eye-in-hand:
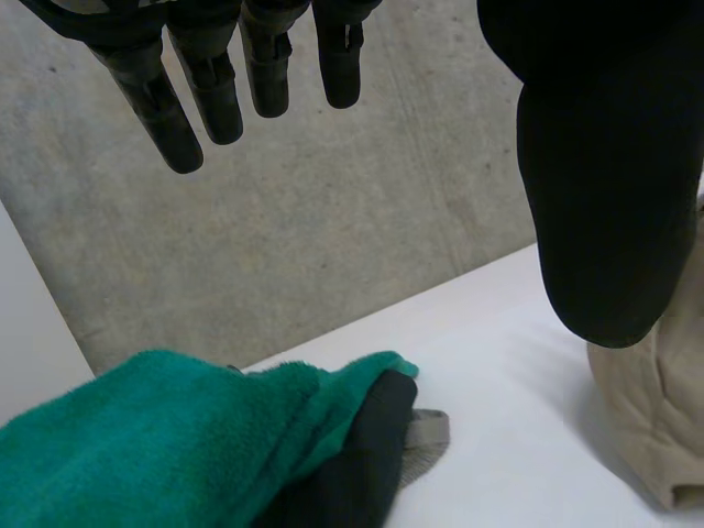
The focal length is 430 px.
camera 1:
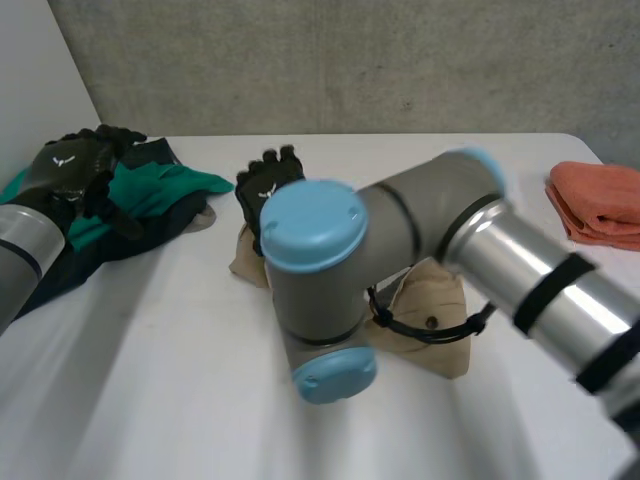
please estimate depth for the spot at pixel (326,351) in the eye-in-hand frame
~0.61 metres
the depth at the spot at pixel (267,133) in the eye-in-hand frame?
~0.61 metres
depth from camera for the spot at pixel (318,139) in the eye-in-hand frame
~0.63 metres
